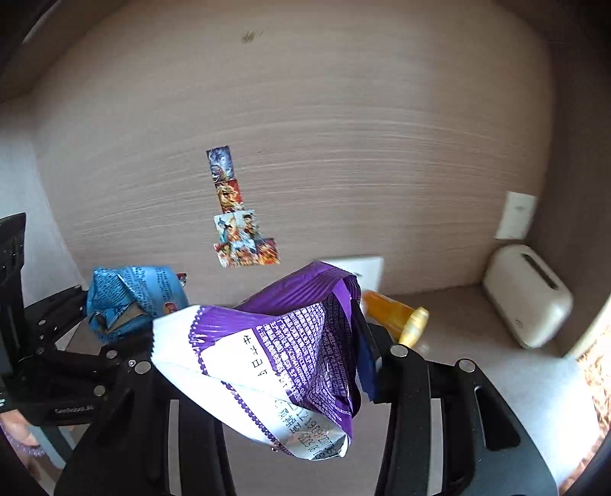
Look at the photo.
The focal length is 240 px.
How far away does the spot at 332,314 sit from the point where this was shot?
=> Approx. 3.8 inches
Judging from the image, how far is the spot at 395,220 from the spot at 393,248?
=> Approx. 1.7 inches
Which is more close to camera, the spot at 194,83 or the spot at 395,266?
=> The spot at 194,83
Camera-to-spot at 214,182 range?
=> Approx. 9.9 inches
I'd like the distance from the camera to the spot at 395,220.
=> Approx. 11.2 inches
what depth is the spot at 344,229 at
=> Approx. 11.4 inches
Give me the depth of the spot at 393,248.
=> Approx. 12.1 inches
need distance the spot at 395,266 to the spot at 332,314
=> Approx. 10.2 inches
